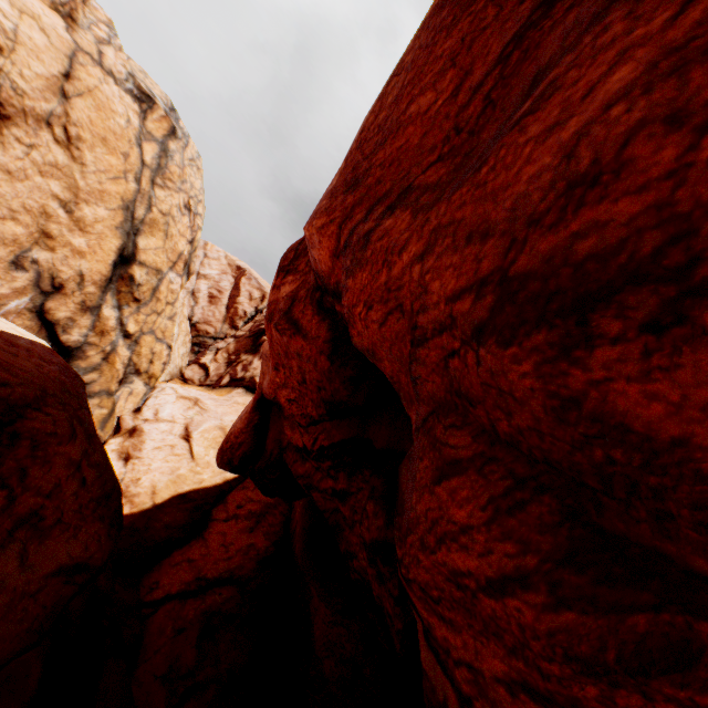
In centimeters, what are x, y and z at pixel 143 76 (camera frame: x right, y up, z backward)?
(-1117, 1469, -1877)

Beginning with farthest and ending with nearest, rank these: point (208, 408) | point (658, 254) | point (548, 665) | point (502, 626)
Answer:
point (208, 408)
point (502, 626)
point (548, 665)
point (658, 254)

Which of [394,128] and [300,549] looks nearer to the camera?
[394,128]

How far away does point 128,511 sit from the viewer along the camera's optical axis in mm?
15938

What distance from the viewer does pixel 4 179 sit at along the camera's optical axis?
39.0 feet

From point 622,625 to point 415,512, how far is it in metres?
1.45

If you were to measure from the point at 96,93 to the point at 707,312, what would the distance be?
804 inches

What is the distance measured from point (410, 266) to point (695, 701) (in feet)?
8.50

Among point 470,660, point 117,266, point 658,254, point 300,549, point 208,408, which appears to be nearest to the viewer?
point 658,254

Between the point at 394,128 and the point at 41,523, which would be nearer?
the point at 394,128

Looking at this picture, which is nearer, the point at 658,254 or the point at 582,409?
the point at 658,254

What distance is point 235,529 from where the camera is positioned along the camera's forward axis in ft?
55.1

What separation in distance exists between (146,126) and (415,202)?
20.4m

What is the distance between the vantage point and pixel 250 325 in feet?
94.5

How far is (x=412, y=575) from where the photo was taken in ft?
9.31

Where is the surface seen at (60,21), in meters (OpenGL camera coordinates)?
(-10.72, 12.13, -12.92)

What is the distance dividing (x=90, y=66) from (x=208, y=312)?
24.0 metres

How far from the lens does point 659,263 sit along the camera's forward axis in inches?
49.6

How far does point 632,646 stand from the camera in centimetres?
159

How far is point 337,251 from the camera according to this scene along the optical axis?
12.4ft

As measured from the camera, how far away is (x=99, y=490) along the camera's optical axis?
4.05m

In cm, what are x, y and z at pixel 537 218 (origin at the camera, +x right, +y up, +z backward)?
(89, 66, -171)

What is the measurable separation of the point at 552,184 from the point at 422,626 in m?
3.53
